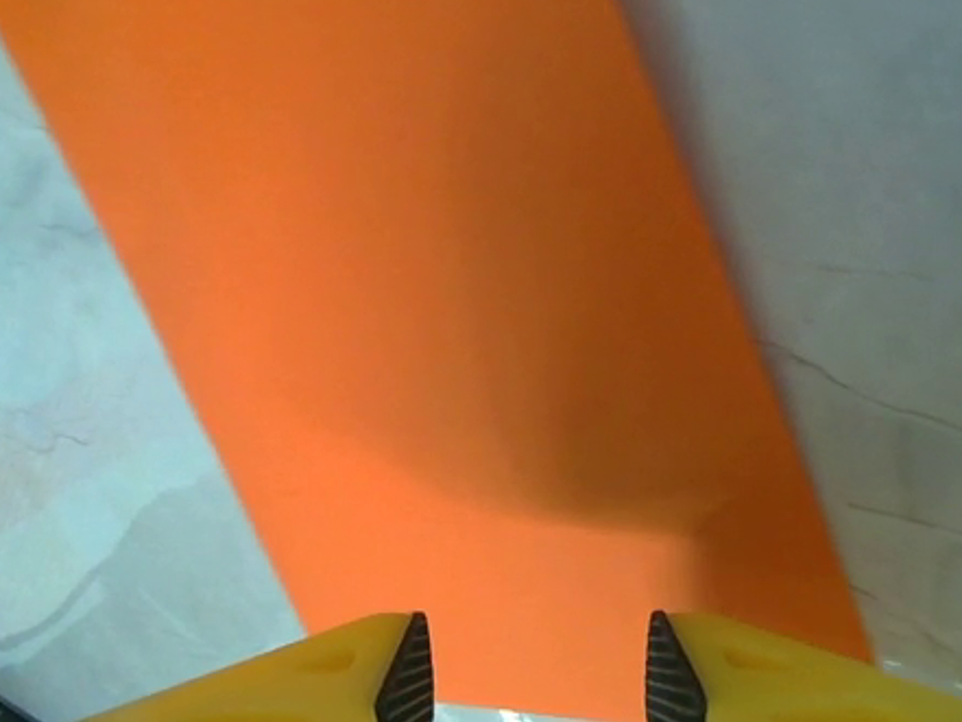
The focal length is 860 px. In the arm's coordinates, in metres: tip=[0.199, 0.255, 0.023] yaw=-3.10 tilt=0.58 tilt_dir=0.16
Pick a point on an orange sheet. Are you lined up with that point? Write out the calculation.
Orange sheet: pixel (319, 40)
Going straight down, the gripper lands at: (607, 564)
Offset right in the image ≈ -0.036 m
Offset up in the image ≈ 0.059 m
Image right, in the arm's axes = (cos(yaw), sin(yaw)) = (cos(-3.10), sin(-3.10)) = (-0.999, -0.042)
Image up, in the arm's axes = (-sin(yaw), cos(yaw)) = (0.042, -0.999)
Move = offset right * image right + offset up * image up = -0.036 * (-0.999, -0.042) + 0.059 * (0.042, -0.999) = (0.038, -0.057) m
Target = tip + move = (0.199, 0.255) + (0.038, -0.057) = (0.237, 0.198) m
Length of the move = sqrt(0.038^2 + (-0.057)^2) = 0.069 m
Lined up (within 0.02 m)? 0.069 >= 0.02, so no
